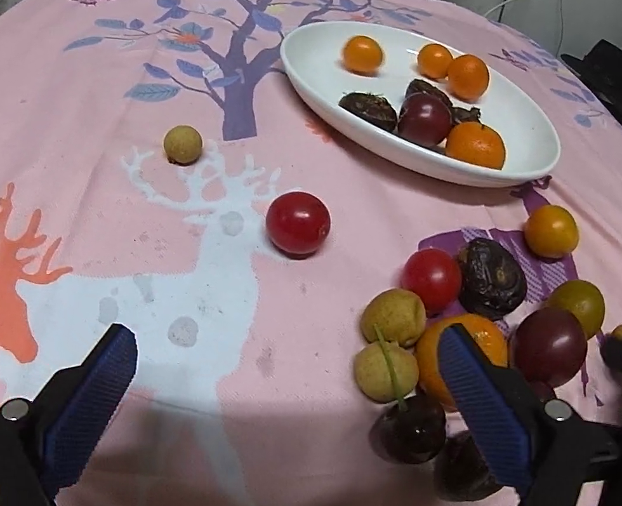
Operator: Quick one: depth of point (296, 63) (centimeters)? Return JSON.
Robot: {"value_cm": 29.3}
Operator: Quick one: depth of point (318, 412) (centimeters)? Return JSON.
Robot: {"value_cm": 15.0}
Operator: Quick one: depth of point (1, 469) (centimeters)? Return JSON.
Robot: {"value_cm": 4.5}
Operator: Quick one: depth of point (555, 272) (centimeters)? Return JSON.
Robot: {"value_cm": 23.0}
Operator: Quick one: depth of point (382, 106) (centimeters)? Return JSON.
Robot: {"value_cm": 25.2}
